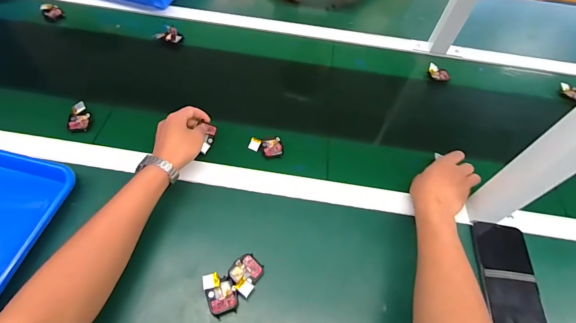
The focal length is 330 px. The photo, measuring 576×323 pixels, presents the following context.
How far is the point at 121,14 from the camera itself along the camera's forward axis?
0.718 m

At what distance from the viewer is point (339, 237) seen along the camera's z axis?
505mm

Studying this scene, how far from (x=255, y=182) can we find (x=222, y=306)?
19.6 centimetres

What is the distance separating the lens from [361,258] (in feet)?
1.588

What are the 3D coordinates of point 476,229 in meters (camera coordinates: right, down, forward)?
(0.290, 0.105, 0.520)

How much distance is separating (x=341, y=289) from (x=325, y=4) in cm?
72.4

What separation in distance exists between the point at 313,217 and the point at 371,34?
51.8 cm

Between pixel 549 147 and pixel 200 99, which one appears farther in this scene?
pixel 200 99

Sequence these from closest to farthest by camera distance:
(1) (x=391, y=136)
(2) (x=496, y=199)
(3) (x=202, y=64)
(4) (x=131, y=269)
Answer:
(4) (x=131, y=269)
(2) (x=496, y=199)
(3) (x=202, y=64)
(1) (x=391, y=136)

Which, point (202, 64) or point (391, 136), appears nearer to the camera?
point (202, 64)

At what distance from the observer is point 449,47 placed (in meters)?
0.780

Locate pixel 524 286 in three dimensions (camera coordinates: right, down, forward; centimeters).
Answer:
(33.3, 17.7, 47.9)

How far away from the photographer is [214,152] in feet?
1.823

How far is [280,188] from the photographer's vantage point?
53.7cm

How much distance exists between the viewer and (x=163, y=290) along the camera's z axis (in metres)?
0.425

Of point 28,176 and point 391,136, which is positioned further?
point 391,136

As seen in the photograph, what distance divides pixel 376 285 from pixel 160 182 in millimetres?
330

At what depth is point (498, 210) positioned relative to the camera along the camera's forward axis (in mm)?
491

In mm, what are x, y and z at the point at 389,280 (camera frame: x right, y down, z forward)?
(140, 166, 463)

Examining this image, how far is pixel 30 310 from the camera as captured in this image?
307 mm

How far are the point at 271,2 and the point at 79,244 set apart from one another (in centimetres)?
76.4

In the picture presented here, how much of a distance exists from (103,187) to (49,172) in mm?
143

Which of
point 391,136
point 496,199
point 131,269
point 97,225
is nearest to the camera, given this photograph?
point 97,225
